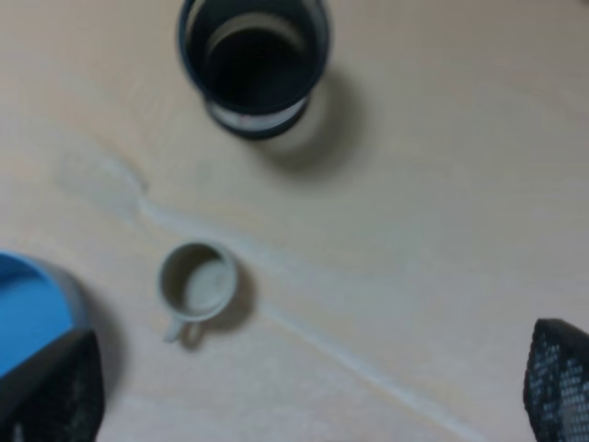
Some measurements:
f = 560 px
Query: Would you mind estimating how wide the cup located at (199, 278) is? Measure in m.
Result: 0.055 m.
